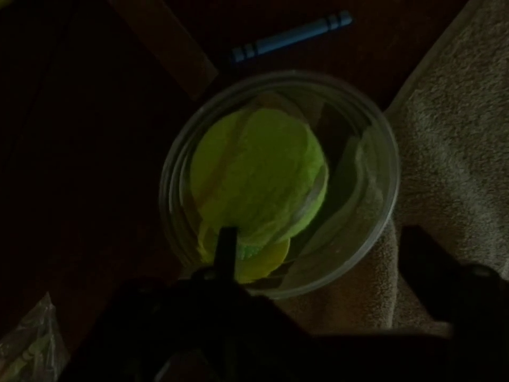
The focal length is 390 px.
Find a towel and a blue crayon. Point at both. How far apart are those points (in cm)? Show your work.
Towel: pixel (486, 113), depth ~ 27.4 cm
Blue crayon: pixel (340, 19), depth ~ 23.1 cm
Difference in the image plane ~ 12.2 cm
Depth difference = 27.4 - 23.1 = 4.3 cm
Distance = sqrt(difference in the image plane**2 + depth difference**2) = sqrt(12.2**2 + 4.3**2) = 12.9 cm
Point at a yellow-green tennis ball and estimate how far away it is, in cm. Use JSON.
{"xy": [258, 175], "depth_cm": 15.8}
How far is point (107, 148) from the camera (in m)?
0.240
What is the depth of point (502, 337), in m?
0.086
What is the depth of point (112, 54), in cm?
22.0
